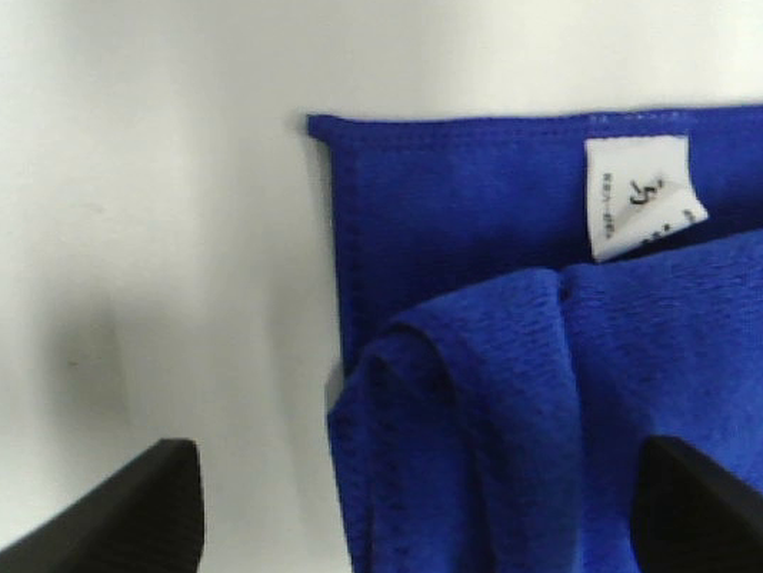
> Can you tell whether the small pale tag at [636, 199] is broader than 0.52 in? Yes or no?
yes
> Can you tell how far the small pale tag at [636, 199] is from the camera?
163 mm
